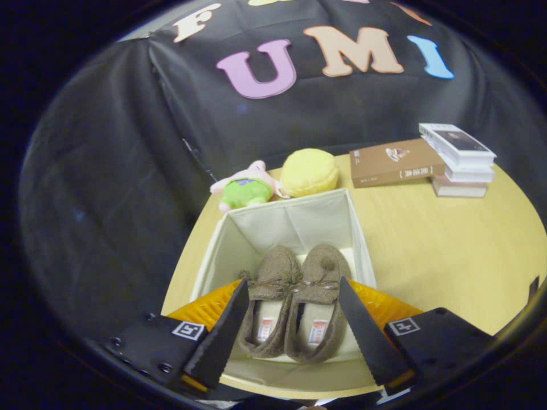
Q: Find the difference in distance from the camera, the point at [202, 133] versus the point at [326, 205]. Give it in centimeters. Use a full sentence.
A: Subtracting the depth of the point at [326, 205] from that of the point at [202, 133] gives 53.8 cm.
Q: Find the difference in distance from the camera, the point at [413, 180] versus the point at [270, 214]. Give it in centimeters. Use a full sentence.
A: Subtracting the depth of the point at [270, 214] from that of the point at [413, 180] gives 11.3 cm.
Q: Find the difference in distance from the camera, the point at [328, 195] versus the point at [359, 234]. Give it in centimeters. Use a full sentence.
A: Subtracting the depth of the point at [359, 234] from that of the point at [328, 195] gives 5.7 cm.
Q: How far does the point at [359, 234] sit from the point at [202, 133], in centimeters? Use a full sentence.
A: A straight line from the point at [202, 133] to the point at [359, 234] would be 86.1 cm long.
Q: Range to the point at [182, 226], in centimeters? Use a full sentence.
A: The camera is separated from the point at [182, 226] by 69.9 cm.
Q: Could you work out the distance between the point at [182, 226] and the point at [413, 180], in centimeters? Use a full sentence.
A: Between the point at [182, 226] and the point at [413, 180], the distance is 83.0 cm.
